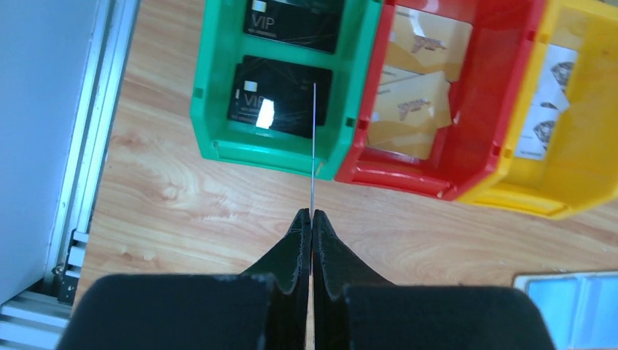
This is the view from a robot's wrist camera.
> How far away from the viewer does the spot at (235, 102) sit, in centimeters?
approx. 29.8 cm
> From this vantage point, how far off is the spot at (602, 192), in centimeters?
approx. 27.6 cm
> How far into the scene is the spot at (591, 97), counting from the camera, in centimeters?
approx. 30.1 cm
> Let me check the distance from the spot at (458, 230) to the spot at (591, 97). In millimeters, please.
approx. 180 mm
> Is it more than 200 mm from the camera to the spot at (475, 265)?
yes
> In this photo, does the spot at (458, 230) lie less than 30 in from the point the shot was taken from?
yes
